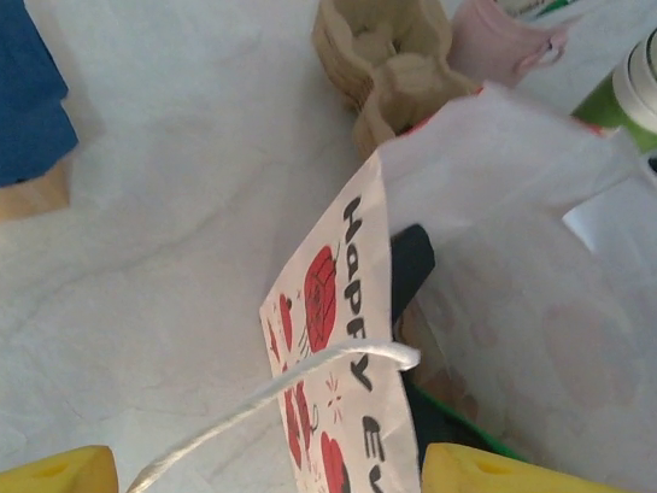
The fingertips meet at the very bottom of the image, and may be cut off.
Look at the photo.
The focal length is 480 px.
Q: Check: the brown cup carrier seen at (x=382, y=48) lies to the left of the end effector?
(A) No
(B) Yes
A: (A)
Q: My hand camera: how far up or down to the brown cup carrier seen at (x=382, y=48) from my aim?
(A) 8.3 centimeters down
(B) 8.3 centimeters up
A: (B)
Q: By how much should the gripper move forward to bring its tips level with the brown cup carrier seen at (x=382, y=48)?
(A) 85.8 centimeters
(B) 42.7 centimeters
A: (B)
